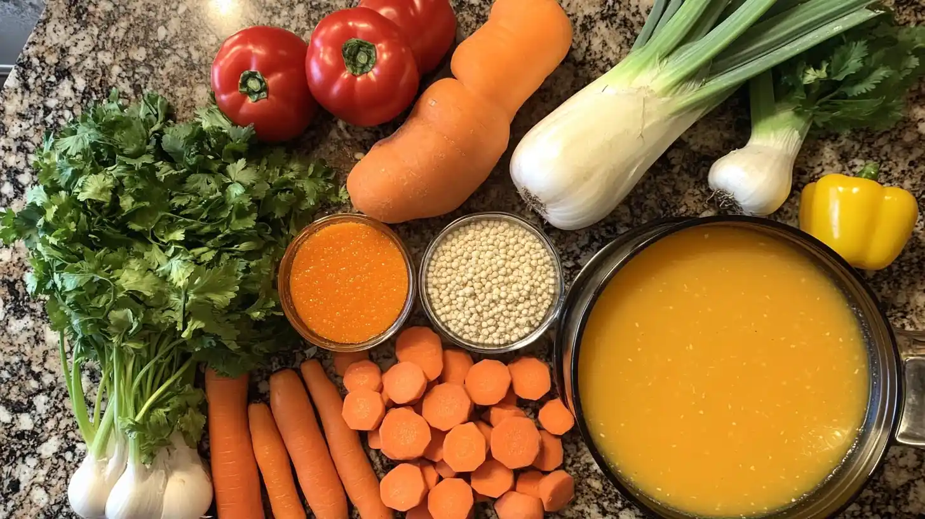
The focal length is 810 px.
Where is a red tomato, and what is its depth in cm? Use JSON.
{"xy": [361, 67], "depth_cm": 49.4}
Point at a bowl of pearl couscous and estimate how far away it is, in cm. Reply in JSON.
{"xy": [491, 283], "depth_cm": 54.2}
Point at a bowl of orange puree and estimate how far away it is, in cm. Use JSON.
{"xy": [347, 283], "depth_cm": 53.8}
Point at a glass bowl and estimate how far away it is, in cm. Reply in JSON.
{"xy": [546, 317], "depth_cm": 54.2}
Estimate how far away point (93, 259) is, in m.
0.475
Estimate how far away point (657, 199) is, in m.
0.556
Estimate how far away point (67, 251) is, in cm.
48.0
